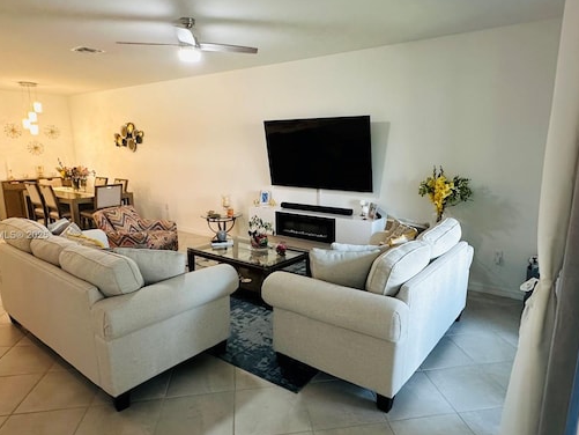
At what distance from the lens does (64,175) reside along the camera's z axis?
270 inches

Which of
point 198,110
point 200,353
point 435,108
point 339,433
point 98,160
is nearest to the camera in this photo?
point 339,433

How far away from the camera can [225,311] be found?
2714 mm

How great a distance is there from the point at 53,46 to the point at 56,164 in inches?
192

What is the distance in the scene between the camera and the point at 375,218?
15.2 ft

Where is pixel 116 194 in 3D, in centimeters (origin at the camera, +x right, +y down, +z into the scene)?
(-273, -35, 613)

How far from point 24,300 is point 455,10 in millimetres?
3984

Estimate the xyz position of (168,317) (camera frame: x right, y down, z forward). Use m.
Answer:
(-0.73, 0.60, 2.30)

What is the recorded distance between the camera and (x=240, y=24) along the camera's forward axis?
358 centimetres

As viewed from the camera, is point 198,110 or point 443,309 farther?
point 198,110

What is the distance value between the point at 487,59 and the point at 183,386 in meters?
3.83

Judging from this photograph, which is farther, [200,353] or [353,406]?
[200,353]

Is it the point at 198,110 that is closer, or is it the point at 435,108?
the point at 435,108

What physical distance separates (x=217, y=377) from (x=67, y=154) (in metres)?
7.82

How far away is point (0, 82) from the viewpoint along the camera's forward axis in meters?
6.40

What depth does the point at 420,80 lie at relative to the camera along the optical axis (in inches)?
168

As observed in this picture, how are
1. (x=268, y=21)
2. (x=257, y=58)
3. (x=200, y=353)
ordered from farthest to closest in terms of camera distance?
(x=257, y=58) > (x=268, y=21) > (x=200, y=353)

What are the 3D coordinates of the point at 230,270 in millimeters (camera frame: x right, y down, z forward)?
(-409, 365, 2695)

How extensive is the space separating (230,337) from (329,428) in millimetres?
1197

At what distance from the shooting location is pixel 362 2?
121 inches

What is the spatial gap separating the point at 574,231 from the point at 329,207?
3.78 metres

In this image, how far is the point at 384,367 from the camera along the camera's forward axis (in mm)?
2118

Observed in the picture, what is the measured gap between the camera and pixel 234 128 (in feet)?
19.4
